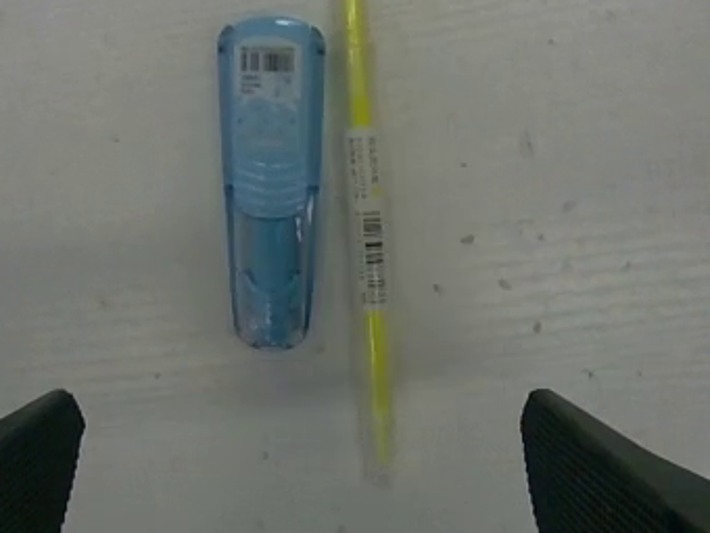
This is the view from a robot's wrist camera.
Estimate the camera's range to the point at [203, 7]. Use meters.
0.211 m.
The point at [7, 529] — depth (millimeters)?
116 mm.
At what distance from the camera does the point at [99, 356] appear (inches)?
8.9 in.
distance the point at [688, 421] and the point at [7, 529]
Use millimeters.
184 mm.
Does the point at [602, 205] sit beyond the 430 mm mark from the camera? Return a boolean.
False
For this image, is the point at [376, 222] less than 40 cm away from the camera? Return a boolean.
True
